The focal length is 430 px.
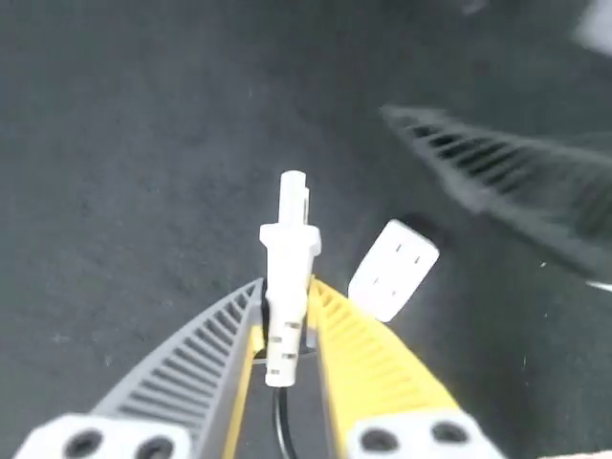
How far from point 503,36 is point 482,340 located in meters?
0.17

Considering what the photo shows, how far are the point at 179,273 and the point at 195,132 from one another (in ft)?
0.30

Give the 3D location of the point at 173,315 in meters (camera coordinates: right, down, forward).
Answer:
(-0.081, 0.061, 0.290)

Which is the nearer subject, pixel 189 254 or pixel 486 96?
pixel 486 96

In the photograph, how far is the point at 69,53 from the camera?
0.26m

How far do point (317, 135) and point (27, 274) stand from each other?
0.729 ft

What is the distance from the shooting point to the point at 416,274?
235 millimetres

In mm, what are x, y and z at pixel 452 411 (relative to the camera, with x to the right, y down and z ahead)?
(29, 34, 79)

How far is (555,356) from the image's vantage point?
25.3 centimetres

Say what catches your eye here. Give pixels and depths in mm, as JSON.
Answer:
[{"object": "white outlet socket", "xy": [392, 270], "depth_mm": 239}, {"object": "white two-prong plug", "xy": [287, 273], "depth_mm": 123}]

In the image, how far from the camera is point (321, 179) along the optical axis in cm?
25.5

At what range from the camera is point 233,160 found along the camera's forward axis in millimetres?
261

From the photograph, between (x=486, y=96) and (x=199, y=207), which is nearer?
(x=486, y=96)

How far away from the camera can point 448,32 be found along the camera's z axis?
0.23 m

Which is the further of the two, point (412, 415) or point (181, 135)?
point (181, 135)

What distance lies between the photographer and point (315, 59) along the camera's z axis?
24.2 cm

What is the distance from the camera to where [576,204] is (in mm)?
98

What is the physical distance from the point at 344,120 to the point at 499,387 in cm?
18.4
